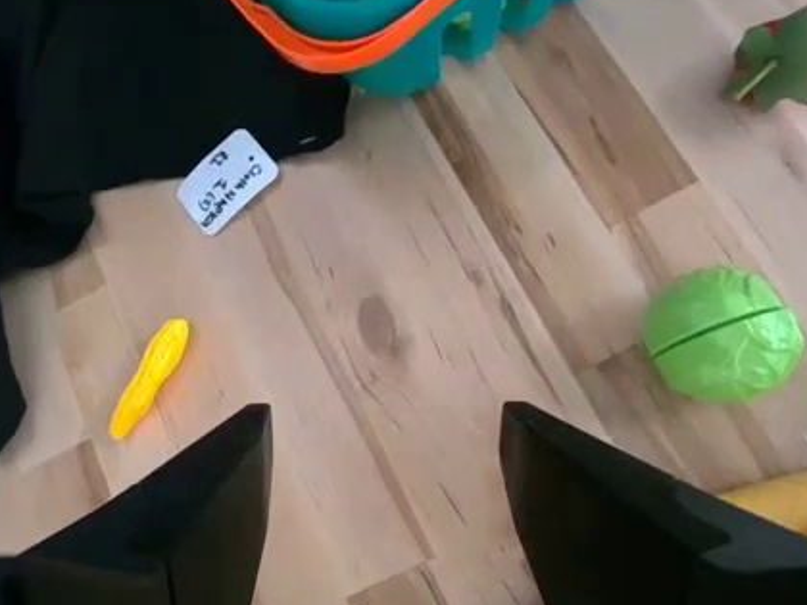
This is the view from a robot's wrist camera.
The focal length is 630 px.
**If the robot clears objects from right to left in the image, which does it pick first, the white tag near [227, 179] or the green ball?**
the green ball

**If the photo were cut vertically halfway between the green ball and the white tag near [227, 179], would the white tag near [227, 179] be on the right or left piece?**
left

